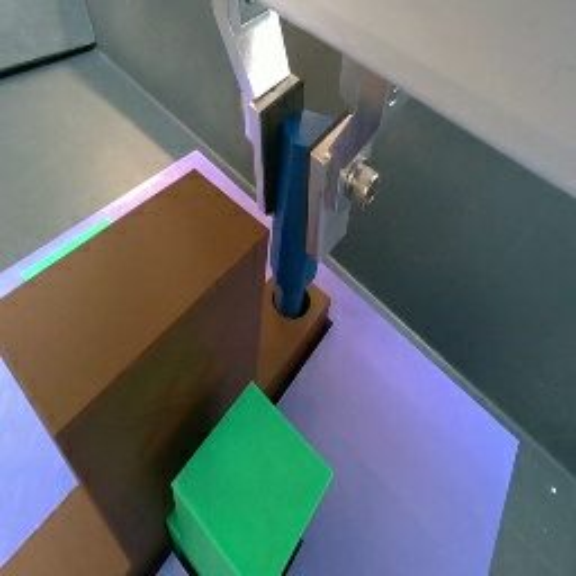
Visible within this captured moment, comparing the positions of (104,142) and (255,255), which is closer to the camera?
(255,255)

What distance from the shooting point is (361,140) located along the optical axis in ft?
0.358

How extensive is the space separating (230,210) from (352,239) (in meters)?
0.195

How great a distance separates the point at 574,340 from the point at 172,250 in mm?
244

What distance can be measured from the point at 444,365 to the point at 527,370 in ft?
0.166

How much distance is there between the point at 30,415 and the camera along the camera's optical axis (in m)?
0.137

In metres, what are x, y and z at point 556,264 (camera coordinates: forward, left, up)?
(0.206, -0.163, 0.010)

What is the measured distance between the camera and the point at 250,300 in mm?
93

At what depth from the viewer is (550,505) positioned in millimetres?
217

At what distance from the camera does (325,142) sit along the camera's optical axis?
12.5 cm

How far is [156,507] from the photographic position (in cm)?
10.0

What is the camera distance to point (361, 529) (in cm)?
13.8

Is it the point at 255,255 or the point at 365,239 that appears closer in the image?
the point at 255,255

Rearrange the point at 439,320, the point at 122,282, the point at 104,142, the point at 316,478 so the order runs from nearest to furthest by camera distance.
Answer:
the point at 122,282 → the point at 316,478 → the point at 439,320 → the point at 104,142

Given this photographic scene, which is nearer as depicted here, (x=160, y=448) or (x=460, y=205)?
(x=160, y=448)

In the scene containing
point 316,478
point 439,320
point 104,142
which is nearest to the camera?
point 316,478

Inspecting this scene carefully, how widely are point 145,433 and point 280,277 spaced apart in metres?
0.104

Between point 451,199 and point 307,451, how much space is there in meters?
0.187

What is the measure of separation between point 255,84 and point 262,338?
82 mm

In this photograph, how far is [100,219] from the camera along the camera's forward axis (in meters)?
0.192

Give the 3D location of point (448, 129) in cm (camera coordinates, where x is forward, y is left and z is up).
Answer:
(22.1, -10.6, 7.5)

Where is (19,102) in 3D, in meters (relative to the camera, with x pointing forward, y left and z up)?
(0.315, 0.238, 0.126)

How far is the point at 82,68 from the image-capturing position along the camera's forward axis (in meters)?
0.361
